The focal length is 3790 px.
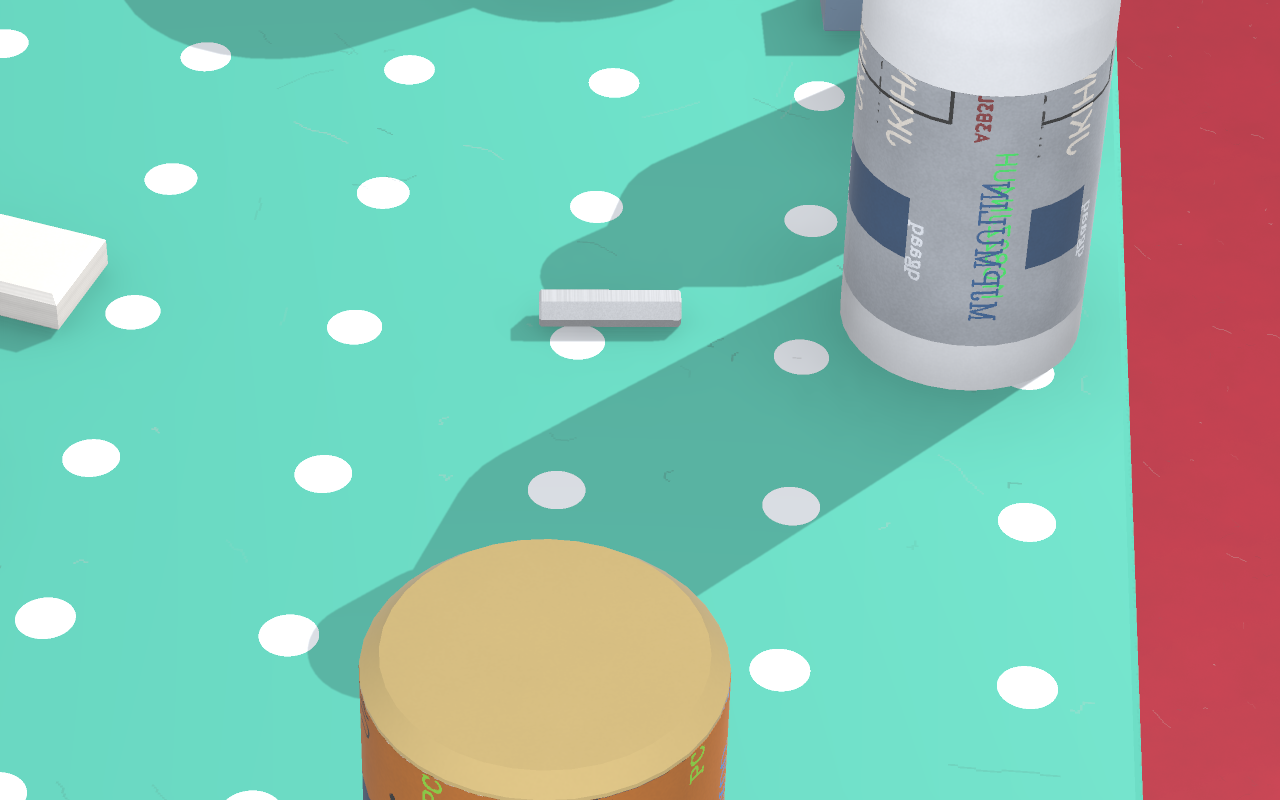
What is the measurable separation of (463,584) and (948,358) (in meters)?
0.250

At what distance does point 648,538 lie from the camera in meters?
0.941

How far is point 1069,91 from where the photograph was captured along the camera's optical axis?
0.933 meters

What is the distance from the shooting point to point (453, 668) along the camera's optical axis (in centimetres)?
74.7

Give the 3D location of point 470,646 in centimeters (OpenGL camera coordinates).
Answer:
(-3.4, -4.9, -75.2)

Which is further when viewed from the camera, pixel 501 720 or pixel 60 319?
pixel 60 319

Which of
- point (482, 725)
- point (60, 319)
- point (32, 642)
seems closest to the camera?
point (482, 725)

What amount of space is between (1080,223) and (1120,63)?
1.757 metres

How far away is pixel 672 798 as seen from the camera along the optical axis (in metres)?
0.740

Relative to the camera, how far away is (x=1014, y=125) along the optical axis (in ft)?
3.063

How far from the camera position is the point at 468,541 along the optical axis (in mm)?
939

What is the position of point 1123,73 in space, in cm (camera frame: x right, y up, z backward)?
(34.3, 23.2, -269.1)

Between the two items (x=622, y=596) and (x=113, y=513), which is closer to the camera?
(x=622, y=596)

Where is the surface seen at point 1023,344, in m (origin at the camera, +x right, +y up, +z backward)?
(0.099, 0.014, -0.982)

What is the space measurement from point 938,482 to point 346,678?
6.43 inches

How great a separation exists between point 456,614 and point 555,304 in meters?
0.250

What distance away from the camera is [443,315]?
1.007m

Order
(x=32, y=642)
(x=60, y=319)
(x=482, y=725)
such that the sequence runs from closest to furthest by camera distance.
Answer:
(x=482, y=725) → (x=32, y=642) → (x=60, y=319)

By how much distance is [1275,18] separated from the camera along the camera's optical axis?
2.749m

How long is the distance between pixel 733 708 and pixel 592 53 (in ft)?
0.888

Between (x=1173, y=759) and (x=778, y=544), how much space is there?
127.1cm

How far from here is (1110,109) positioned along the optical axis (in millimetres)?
1086

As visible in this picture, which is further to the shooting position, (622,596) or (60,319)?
(60,319)
